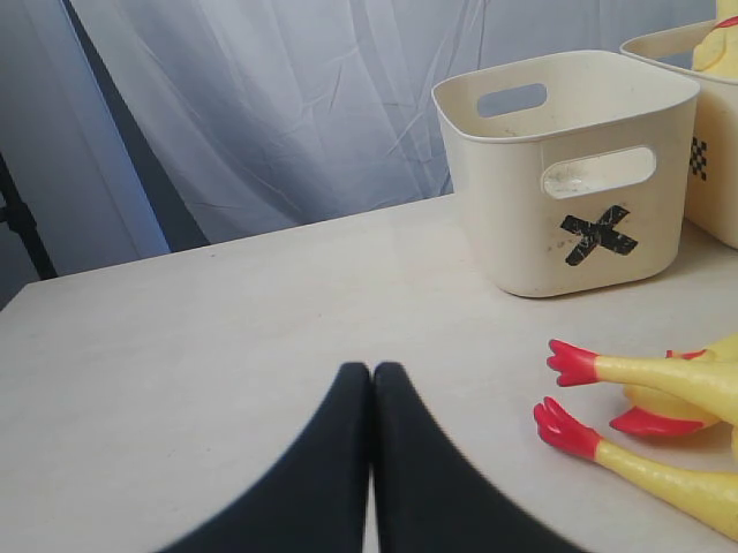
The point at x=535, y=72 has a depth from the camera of 0.60 m.
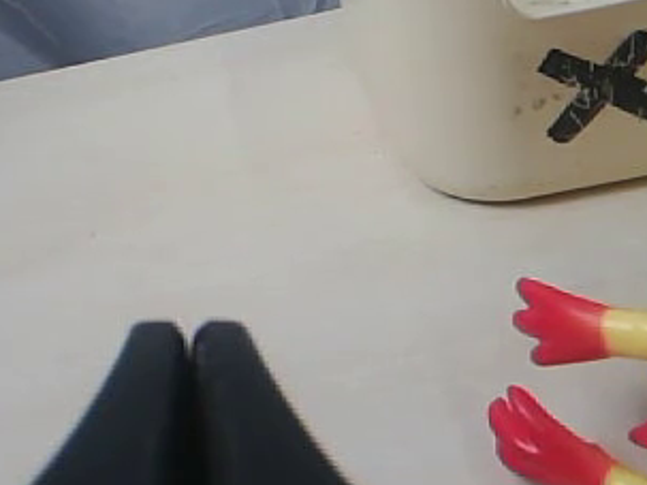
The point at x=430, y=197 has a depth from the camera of 0.50 m.
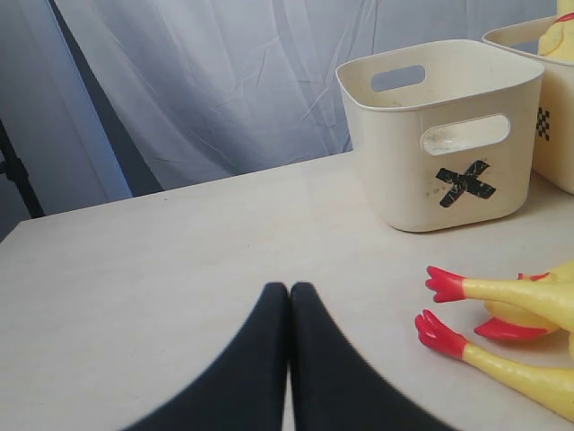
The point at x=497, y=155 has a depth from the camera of 0.42 m.
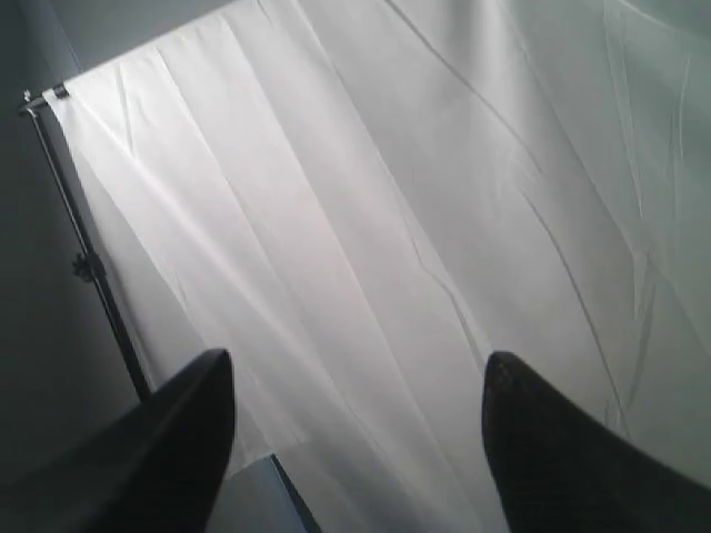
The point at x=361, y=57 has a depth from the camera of 0.80 m.
